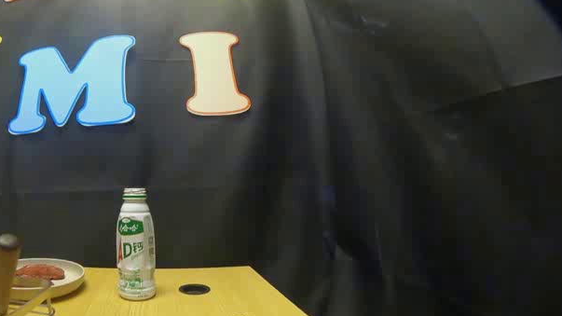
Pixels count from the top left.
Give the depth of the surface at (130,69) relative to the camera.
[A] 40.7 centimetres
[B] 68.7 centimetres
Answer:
B
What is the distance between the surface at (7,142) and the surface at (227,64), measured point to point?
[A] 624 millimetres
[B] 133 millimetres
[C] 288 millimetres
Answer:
A
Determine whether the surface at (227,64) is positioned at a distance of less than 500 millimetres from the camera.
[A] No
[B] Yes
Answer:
A
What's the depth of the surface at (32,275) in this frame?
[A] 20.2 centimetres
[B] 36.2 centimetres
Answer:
B
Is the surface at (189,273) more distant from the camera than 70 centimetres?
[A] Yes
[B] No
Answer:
B
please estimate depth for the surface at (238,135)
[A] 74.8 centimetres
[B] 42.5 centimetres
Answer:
A
